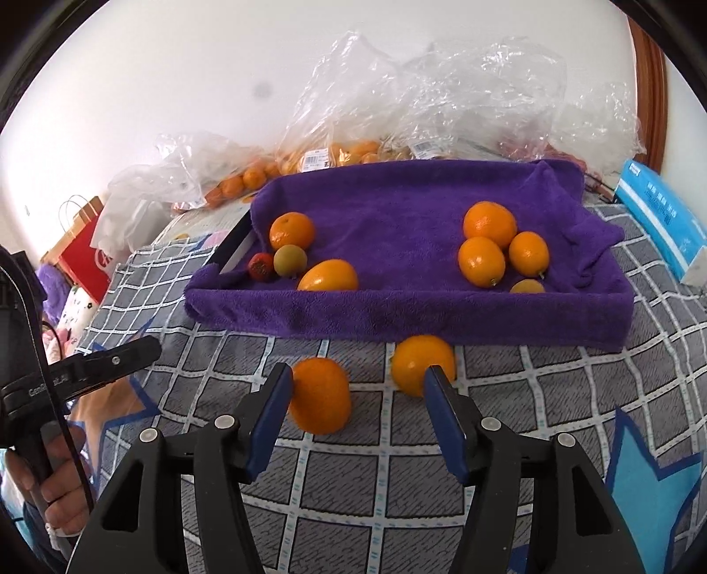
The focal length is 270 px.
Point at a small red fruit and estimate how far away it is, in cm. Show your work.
Position in the image: (261, 268)
Edges: (260, 252), (260, 281)
Span in pixels = 281 - 252 = 29 px
Physical span ≈ 2.4 cm
Depth = focal length × physical span / span in pixels = 270 × 2.4 / 29 = 22.3 cm
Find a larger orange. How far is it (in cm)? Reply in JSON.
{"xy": [320, 405], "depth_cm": 11.3}
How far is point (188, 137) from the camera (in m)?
0.271
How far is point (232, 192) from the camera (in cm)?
39.1
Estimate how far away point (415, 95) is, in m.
0.287
